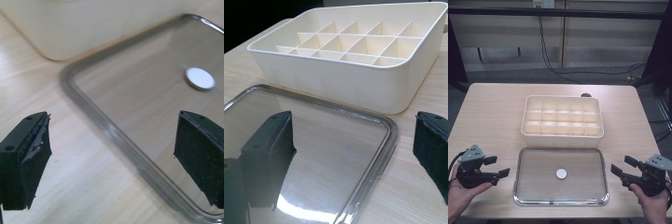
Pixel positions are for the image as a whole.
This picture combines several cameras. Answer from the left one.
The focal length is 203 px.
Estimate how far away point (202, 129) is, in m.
0.082
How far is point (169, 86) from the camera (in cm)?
24.1
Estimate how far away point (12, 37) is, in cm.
24.4
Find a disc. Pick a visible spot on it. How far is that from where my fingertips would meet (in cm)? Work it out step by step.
Where the fingertips would meet: at (111, 123), depth ≈ 11.2 cm
Disc: at (200, 78), depth ≈ 25.4 cm
Forward = object depth - fingertip depth = 25.4 - 11.2 = 14.2 cm
Right of the fingertips ≈ 12.6 cm
Down from the fingertips ≈ -4.8 cm
Distance = sqrt(forward^2 + right^2 + down^2) = sqrt(14.2^2 + 12.6^2 + (-4.8)^2) = 19.6 cm
